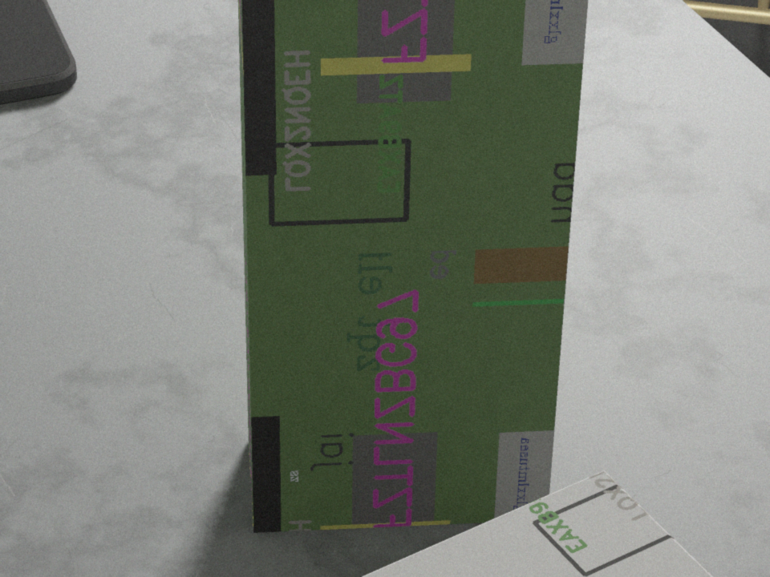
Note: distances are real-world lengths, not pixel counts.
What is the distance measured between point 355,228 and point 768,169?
0.812ft

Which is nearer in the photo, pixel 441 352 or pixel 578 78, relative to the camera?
pixel 578 78

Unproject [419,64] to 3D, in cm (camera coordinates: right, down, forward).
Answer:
(0.8, -5.4, 60.5)

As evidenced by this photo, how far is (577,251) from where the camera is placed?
0.802 meters

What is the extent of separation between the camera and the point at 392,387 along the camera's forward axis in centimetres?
66.8

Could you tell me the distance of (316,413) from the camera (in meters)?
0.672

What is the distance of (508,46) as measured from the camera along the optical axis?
60.3 cm

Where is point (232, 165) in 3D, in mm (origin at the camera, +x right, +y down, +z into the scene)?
(-51, -41, 836)

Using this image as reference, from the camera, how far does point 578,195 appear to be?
0.826 meters

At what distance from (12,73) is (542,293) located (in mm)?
280

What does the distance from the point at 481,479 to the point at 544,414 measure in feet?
0.092

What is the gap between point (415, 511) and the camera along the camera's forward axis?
2.288ft

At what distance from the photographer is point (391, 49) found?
601 millimetres

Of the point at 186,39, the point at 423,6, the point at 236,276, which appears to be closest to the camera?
the point at 423,6

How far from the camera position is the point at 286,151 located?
618mm

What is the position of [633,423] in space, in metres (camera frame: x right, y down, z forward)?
(0.073, 0.040, 0.737)

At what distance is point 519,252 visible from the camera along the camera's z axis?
0.643m

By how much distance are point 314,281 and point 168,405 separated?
0.113 metres

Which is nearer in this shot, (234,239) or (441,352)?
(441,352)

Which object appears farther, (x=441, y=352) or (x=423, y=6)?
(x=441, y=352)

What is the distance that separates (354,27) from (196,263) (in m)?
0.212

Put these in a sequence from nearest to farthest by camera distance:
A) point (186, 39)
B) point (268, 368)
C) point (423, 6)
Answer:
point (423, 6), point (268, 368), point (186, 39)

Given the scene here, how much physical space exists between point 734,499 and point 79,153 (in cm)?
26.1
